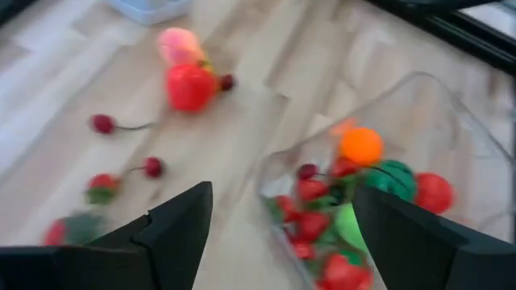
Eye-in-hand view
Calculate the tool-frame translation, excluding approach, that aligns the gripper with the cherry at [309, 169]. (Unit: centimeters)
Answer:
right 4.8 cm; down 7.7 cm
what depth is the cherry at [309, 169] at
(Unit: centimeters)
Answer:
about 31.6 cm
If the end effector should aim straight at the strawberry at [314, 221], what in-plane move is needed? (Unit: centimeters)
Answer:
right 4.9 cm; down 11.6 cm
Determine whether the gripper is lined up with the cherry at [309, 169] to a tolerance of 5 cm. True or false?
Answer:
false
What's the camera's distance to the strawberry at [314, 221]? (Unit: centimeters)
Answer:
about 28.3 cm
